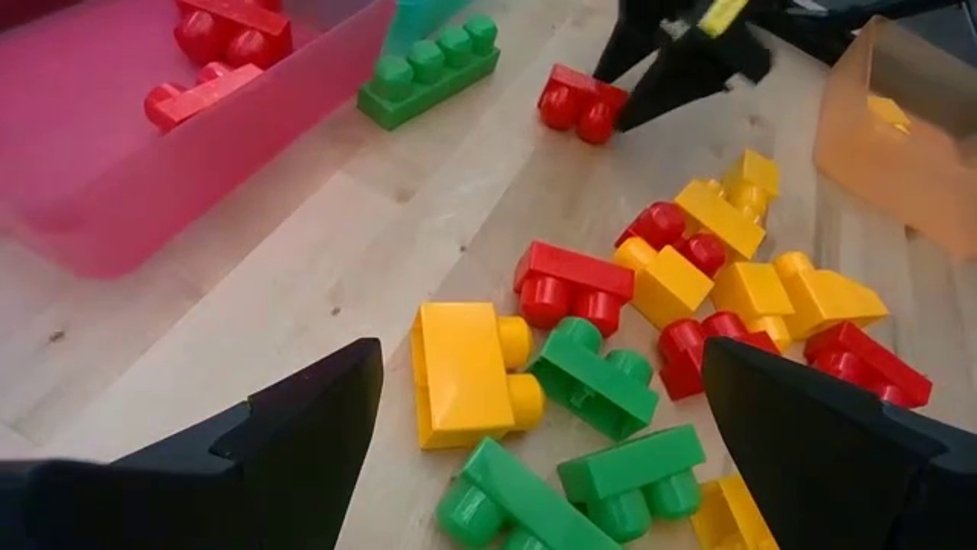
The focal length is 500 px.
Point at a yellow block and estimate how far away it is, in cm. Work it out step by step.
Position in the image: (480, 402)
Opposite edges: (471, 302), (482, 436)
Span in pixels = √((482 - 471)² + (436 - 302)²) = 134 px
Actual span ≈ 6.5 cm
Depth = focal length × actual span / span in pixels = 500 × 6.5 / 134 = 24.3 cm
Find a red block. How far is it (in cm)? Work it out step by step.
Position in the image: (568, 283)
Opposite edges: (515, 277), (620, 308)
Span in pixels = √((620 - 515)² + (308 - 277)²) = 109 px
Actual span ≈ 6.3 cm
Depth = focal length × actual span / span in pixels = 500 × 6.3 / 109 = 28.9 cm
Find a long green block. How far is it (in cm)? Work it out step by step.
Position in the image: (419, 78)
Opposite edges: (414, 43), (445, 98)
Span in pixels = √((445 - 414)² + (98 - 43)²) = 63 px
Actual span ≈ 4.3 cm
Depth = focal length × actual span / span in pixels = 500 × 4.3 / 63 = 34.1 cm
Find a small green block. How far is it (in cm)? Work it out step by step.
Position in the image: (599, 387)
Opposite edges: (546, 343), (652, 414)
Span in pixels = √((652 - 546)² + (414 - 343)²) = 128 px
Actual span ≈ 6.4 cm
Depth = focal length × actual span / span in pixels = 500 × 6.4 / 128 = 25.0 cm
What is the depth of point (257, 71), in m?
0.292
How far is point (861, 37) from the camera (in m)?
0.550
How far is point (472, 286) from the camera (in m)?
0.295
